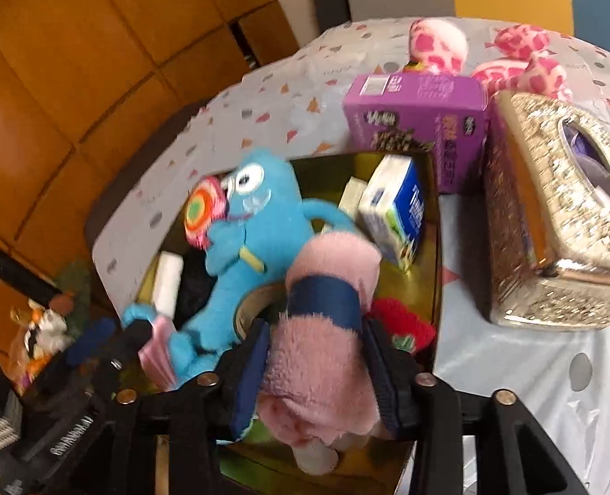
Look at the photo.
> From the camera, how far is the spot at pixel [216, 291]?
0.220m
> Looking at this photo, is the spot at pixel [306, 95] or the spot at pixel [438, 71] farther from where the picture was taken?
The spot at pixel [306, 95]
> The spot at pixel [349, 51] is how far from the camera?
0.483m
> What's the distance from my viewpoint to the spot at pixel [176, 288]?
0.240m
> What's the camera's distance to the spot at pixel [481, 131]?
0.168m
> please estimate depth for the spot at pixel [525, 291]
0.113m
